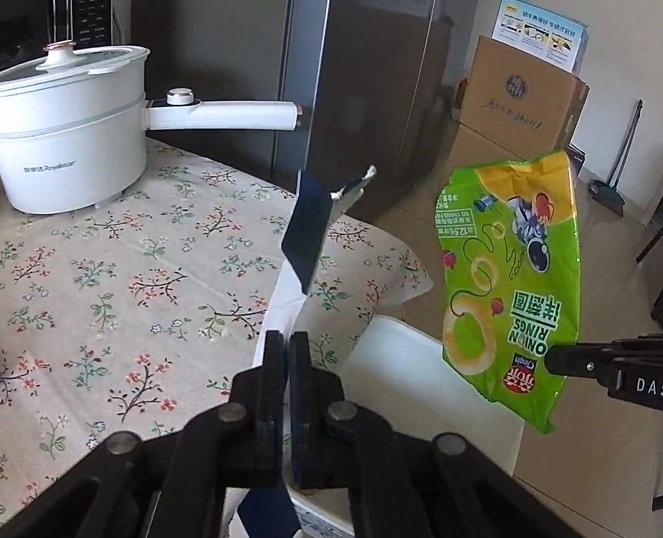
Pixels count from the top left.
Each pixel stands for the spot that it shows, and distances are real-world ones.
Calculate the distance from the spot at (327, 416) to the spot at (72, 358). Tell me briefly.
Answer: 24.4 centimetres or so.
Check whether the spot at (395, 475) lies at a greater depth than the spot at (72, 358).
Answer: No
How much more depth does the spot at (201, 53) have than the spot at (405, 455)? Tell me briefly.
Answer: The spot at (201, 53) is farther by 47.8 centimetres.
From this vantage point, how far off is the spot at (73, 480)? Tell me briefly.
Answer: It's about 4.7 centimetres away.
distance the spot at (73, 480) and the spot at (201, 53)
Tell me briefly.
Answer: Roughly 70.7 centimetres in a straight line.
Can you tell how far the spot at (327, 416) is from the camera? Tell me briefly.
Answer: Roughly 8.1 centimetres.
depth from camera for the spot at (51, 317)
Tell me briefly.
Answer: Depth: 23.3 centimetres.
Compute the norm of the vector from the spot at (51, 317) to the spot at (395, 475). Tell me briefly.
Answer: Roughly 30.9 centimetres in a straight line.
